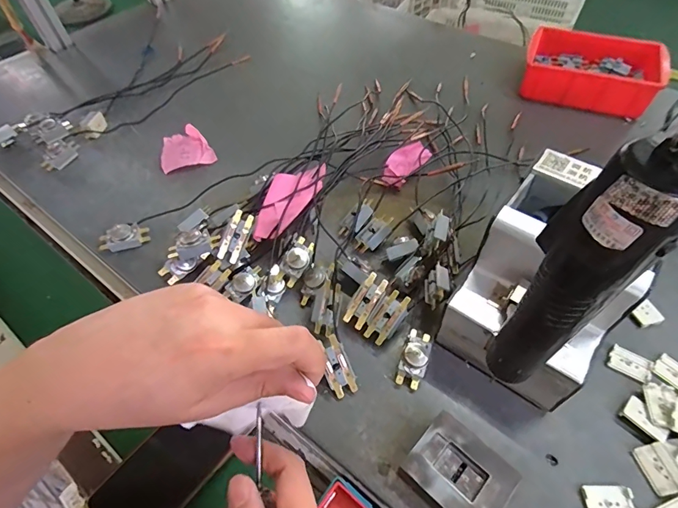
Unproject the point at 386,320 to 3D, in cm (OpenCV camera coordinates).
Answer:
(5.1, 7.0, 43.0)

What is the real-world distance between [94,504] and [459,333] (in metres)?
0.377

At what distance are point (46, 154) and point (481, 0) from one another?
6.693ft

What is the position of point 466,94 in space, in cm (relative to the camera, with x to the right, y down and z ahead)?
(22.0, -27.4, 69.7)

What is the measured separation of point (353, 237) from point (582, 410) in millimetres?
299

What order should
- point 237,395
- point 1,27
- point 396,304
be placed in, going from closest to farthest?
point 237,395
point 396,304
point 1,27

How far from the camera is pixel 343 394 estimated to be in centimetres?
40.1

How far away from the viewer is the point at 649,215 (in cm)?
15.3

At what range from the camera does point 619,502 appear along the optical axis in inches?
13.39

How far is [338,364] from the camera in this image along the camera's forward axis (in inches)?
15.82

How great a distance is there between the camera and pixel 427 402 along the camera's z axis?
1.313 feet

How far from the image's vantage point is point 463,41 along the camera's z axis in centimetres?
79.2

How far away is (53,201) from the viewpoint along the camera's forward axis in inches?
23.27

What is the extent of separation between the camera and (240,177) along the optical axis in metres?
0.538

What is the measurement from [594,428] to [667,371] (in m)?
0.101

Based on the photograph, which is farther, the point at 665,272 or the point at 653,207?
the point at 665,272

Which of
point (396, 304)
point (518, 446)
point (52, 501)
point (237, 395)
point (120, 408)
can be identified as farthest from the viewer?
point (52, 501)

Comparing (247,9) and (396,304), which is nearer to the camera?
(396,304)

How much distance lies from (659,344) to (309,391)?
40.9 cm

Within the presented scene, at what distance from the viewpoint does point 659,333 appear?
43.3 centimetres

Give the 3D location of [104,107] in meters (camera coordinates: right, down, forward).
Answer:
(-0.392, -0.245, 0.679)

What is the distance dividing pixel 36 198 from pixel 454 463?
65.6 centimetres
